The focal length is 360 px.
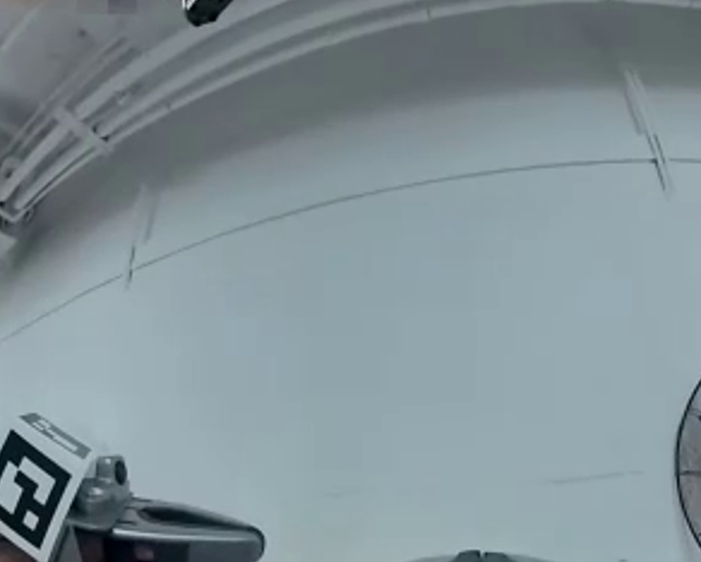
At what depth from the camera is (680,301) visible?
0.847 metres

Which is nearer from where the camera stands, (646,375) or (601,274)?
(646,375)

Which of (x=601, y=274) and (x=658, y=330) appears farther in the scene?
(x=601, y=274)

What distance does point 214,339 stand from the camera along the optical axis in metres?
1.552

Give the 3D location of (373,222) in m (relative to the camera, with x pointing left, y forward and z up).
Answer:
(-0.081, 1.430, 0.221)

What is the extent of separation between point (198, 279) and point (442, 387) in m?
1.219

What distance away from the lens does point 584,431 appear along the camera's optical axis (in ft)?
2.724

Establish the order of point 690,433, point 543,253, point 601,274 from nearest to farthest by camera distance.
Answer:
point 690,433 → point 601,274 → point 543,253

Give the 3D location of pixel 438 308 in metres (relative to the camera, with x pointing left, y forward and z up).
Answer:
(-0.281, 1.181, -0.084)

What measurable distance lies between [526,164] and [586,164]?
225 mm

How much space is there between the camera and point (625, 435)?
770 millimetres

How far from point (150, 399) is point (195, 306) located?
468 millimetres

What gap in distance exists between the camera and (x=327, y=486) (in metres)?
1.108

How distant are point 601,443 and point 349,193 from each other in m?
1.304

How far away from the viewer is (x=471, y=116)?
1.477 meters

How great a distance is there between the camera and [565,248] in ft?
3.546

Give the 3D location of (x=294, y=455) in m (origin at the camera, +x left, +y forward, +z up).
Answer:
(0.222, 1.204, -0.582)

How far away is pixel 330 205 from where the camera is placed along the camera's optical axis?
1556mm

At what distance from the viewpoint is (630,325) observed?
892 mm

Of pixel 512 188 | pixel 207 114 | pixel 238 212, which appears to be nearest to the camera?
pixel 512 188

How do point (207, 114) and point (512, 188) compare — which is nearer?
point (512, 188)

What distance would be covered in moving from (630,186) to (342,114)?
4.239 feet

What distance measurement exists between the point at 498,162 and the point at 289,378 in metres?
1.107
